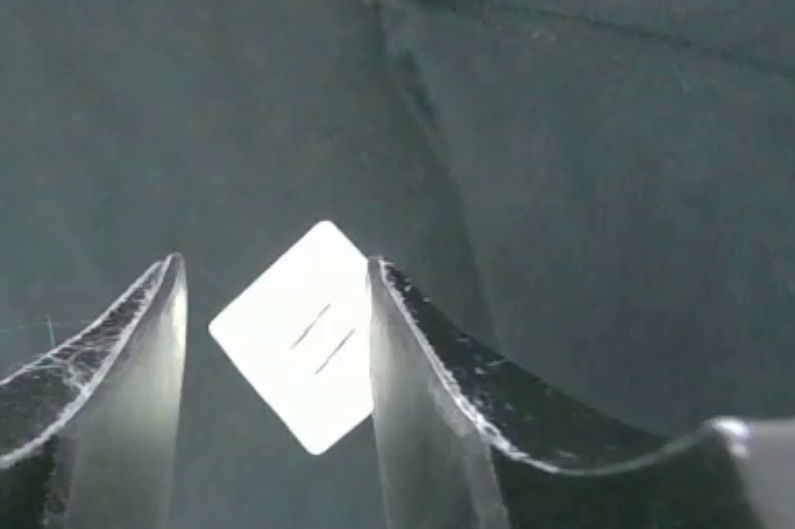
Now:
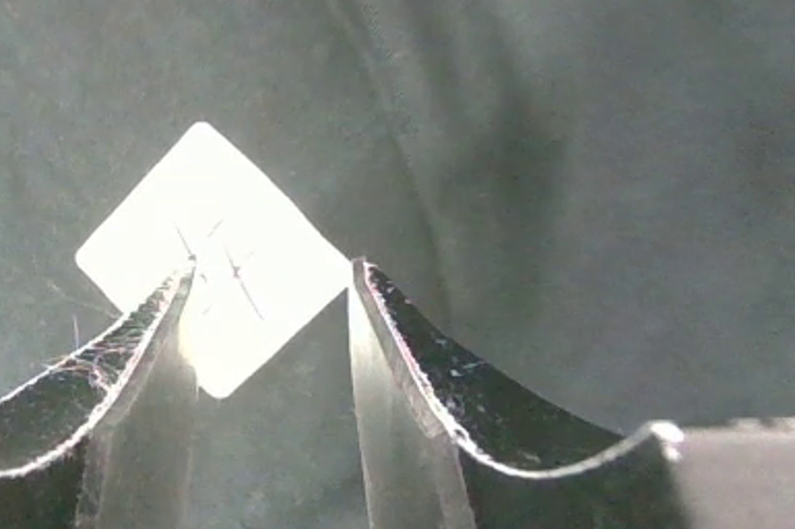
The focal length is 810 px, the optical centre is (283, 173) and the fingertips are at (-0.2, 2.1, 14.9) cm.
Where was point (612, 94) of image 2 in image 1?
[644, 217]
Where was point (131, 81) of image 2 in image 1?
[271, 186]
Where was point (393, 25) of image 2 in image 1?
[474, 155]
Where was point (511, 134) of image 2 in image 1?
[562, 241]
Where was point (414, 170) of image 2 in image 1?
[483, 266]
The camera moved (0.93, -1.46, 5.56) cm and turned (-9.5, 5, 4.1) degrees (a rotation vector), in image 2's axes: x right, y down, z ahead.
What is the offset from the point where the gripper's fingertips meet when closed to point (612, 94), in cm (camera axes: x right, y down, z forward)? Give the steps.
Match in image 1: (644, 217)
Lens distortion: small
Corrected for the turn = (644, 217) rotated by (9.5, -5, -4.1) degrees = (562, 60)
Parallax in x = 562 − 612 = -50 px
Pixels from centre = 562 − 283 = 279 px
Depth = (focal length × move right − pixels from centre × move ahead) ÷ parallax = (810 × 0.93 − 279 × 5.56) ÷ (-50) = (753.3 − 1551.24) ÷ (-50) = -797.94 ÷ (-50) = 16.0 cm
Right of the camera = (x − centre x) × depth ÷ focal length = (612 − 283) × 16.0 ÷ 810 = 6.5 cm
Down from the camera = (y − centre y) × depth ÷ focal length = (94 − 173) × 16.0 ÷ 810 = -1.6 cm
Offset = (right, down, depth) − fingertips = (6.5, -1.6, 16.0) − (-0.2, 2.1, 14.9) = (6.7, -3.7, 1.1) cm
Between the fingers? no
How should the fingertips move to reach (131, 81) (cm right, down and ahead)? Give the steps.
Match in image 1: (271, 186)
Lens distortion: small
Corrected for the turn = (271, 186) rotated by (9.5, -5, -4.1) degrees = (196, 54)
Parallax in x = 196 − 131 = 65 px
Pixels from centre = 196 − 283 = -87 px
Depth = (focal length × move right − pixels from centre × move ahead) ÷ parallax = (810 × 0.93 − (-87) × 5.56) ÷ 65 = (753.3 − (-483.72)) ÷ 65 = 1237.02 ÷ 65 = 19.0 cm
Right of the camera = (x − centre x) × depth ÷ focal length = (131 − 283) × 19.0 ÷ 810 = -3.6 cm
Down from the camera = (y − centre y) × depth ÷ focal length = (81 − 173) × 19.0 ÷ 810 = -2.2 cm
Offset = (right, down, depth) − fingertips = (-3.6, -2.2, 19.0) − (-0.2, 2.1, 14.9) = (-3.4, -4.3, 4.1) cm
Between the fingers? no
